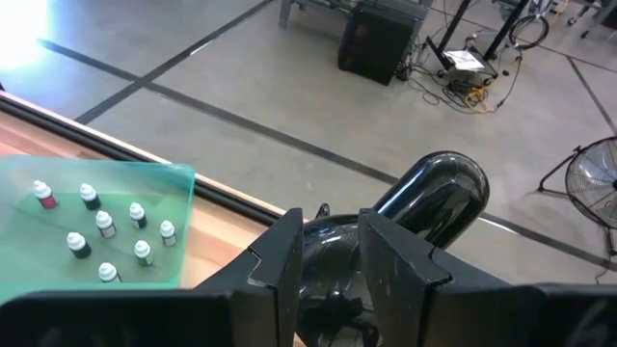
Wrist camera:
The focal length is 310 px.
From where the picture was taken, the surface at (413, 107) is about 2.49 m away.
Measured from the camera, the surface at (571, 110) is 3.02 m away.
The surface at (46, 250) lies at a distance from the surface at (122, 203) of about 0.11 m.
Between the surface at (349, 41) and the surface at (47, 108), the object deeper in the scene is the surface at (349, 41).
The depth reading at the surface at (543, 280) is 1.61 m.
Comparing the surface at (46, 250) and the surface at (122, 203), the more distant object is the surface at (122, 203).
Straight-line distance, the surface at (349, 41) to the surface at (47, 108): 2.05 m.
